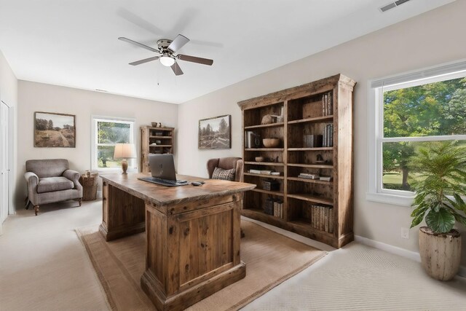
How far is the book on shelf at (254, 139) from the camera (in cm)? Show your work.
Edge pixels: (252, 131), (252, 148)
Actual span: about 30.4 cm
Apparent span = 148 - 131 = 17 px
Focal length: about 220 px
Distance from the camera = focal length * actual span / apparent span = 220 * 30.4 / 17 = 393.4 cm
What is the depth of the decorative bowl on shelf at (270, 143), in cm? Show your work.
Edge pixels: (262, 142), (280, 142)
Actual span: about 27.8 cm
Apparent span = 280 - 262 = 18 px
Distance from the camera = focal length * actual span / apparent span = 220 * 27.8 / 18 = 339.8 cm
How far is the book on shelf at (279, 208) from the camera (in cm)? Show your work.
Edge pixels: (279, 200), (279, 218)
Actual span: about 27.3 cm
Apparent span = 218 - 200 = 18 px
Distance from the camera = focal length * actual span / apparent span = 220 * 27.3 / 18 = 333.7 cm
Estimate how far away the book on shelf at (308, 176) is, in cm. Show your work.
Edge pixels: (298, 175), (319, 178)
Actual span: about 29.5 cm
Apparent span = sqrt((319 - 298)^2 + (178 - 175)^2) = 21 px
Distance from the camera = focal length * actual span / apparent span = 220 * 29.5 / 21 = 309.0 cm
